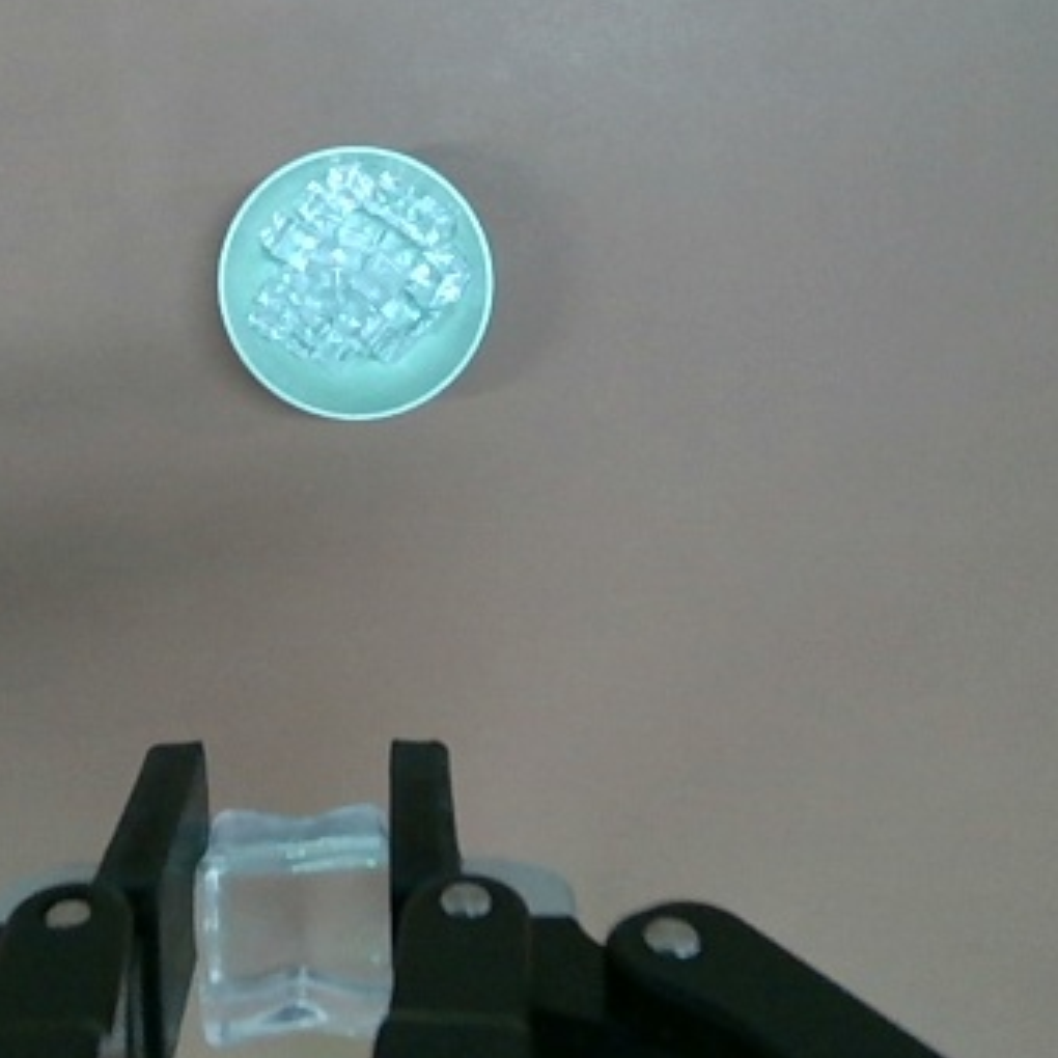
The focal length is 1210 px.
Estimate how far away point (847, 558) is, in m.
0.664
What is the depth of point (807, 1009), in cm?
9.8
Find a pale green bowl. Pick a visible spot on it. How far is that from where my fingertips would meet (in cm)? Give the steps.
Where the fingertips would meet: pixel (294, 807), depth ≈ 16.4 cm
Pale green bowl: pixel (362, 387), depth ≈ 61.6 cm
Ahead = object depth − fingertip depth = 61.6 − 16.4 = 45.2 cm
Right of the fingertips ≈ 0.5 cm
Down from the fingertips ≈ -5.0 cm
Straight-line distance = √(ahead² + right² + down²) = √(45.2² + 0.5² + (-5.0)²) = 45.5 cm
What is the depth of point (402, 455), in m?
0.658
